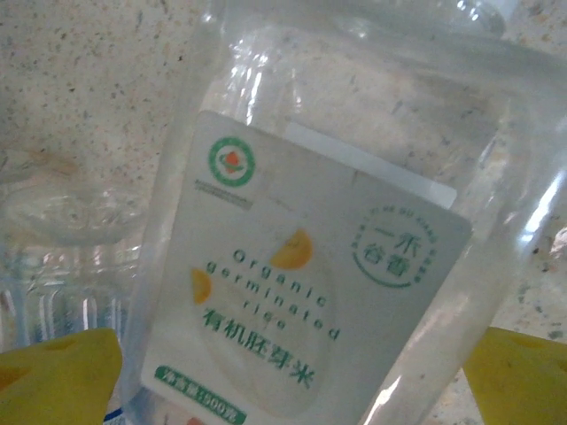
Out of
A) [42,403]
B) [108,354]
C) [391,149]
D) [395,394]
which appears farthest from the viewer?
[395,394]

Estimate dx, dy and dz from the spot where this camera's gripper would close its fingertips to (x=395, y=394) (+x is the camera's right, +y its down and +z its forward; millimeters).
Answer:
(42, 35, 41)

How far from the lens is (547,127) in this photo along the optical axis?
0.095 metres

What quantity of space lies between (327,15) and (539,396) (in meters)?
0.114

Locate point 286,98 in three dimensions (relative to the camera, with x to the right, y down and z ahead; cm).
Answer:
(0.1, -4.1, 12.1)

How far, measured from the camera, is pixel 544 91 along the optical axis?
0.093 meters

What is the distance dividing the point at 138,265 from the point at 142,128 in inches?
2.58

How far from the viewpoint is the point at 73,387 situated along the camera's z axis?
7.5 cm

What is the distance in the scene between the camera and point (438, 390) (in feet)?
0.416

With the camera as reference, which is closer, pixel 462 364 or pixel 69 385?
pixel 69 385

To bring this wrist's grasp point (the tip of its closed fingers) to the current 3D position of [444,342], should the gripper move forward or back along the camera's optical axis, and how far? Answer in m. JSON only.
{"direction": "forward", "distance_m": 0.028}

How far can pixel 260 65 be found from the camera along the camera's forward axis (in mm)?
122

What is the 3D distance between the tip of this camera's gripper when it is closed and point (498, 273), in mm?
70

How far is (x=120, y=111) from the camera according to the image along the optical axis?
151mm

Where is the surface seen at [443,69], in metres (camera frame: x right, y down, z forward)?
(0.047, -0.043, 0.101)

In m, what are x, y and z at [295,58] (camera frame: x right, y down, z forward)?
(0.004, -0.053, 0.117)

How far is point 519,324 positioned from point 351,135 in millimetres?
82

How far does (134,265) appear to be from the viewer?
170mm

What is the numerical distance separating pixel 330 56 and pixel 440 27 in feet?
0.108

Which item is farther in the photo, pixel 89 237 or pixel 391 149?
pixel 89 237

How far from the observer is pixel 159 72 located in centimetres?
13.8

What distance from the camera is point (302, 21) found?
4.44 inches

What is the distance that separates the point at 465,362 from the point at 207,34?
136 millimetres

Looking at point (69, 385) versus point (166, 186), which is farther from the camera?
point (166, 186)

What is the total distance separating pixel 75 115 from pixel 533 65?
0.180 meters

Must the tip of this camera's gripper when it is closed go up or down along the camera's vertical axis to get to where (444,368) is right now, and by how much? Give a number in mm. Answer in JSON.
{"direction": "down", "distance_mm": 20}

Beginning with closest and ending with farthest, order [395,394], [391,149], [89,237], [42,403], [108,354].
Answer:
[42,403], [108,354], [391,149], [395,394], [89,237]
